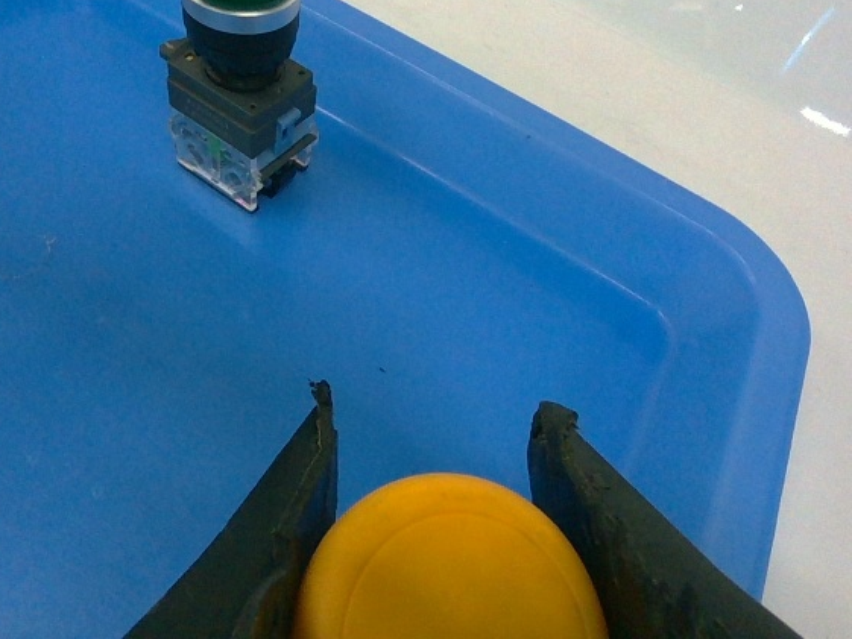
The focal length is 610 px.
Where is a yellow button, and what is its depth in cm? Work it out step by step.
Position in the image: (450, 565)
Endpoints: (316, 556), (577, 556)
Span in the image = 577 - 316 = 261 px
Real span: about 3.2 cm
Distance from the camera = focal length * real span / span in the image = 610 * 3.2 / 261 = 7.5 cm
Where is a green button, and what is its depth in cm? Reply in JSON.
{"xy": [237, 17], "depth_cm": 13.8}
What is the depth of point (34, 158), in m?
0.187
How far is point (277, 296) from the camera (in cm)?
17.4
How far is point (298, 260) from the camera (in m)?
0.182
